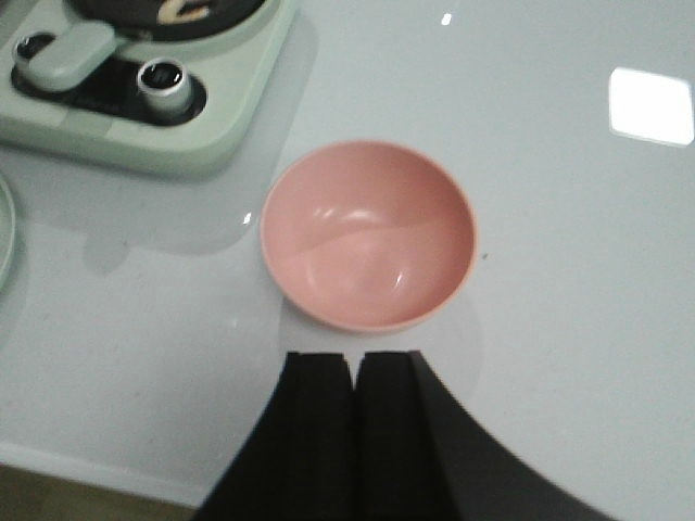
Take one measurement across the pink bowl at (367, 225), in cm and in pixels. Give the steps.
Actual size ~ 13.2 cm
Edge pixels: (261, 236), (475, 236)
Apparent size = 475 - 261 = 214 px
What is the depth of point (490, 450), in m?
0.076
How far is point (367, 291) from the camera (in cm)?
34.8
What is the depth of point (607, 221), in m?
0.401
